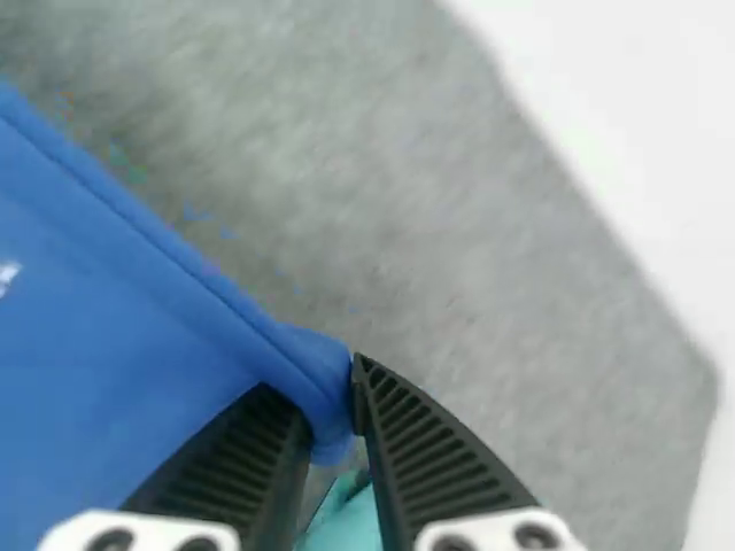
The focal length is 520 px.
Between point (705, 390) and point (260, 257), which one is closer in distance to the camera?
point (260, 257)

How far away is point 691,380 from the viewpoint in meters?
0.479

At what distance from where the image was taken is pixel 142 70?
21.8cm

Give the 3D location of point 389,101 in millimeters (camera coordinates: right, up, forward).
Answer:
(6, 100, 296)

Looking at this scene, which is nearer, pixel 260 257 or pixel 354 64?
pixel 260 257

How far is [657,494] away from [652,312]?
15.0 cm

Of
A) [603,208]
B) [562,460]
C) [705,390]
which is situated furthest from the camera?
[705,390]

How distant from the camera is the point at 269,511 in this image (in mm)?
83

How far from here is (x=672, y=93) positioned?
13.45 inches

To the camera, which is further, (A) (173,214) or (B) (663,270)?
(B) (663,270)

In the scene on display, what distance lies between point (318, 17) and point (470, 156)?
0.123m

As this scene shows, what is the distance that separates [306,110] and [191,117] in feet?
0.192

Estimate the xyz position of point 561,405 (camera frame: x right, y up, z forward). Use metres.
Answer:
(0.129, -0.092, 0.367)

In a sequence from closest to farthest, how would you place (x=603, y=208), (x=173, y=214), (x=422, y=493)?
(x=422, y=493) → (x=173, y=214) → (x=603, y=208)

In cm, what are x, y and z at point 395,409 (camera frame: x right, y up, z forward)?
(0.4, -2.8, 10.9)

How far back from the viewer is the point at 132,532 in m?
0.070

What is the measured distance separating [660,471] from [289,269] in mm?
375

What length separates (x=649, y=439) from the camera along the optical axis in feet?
1.413

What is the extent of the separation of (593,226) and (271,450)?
370 millimetres

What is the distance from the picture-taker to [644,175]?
0.389 meters

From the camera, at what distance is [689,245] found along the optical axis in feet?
1.362

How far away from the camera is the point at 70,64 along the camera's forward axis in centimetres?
20.2

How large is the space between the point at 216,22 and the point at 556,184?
257mm
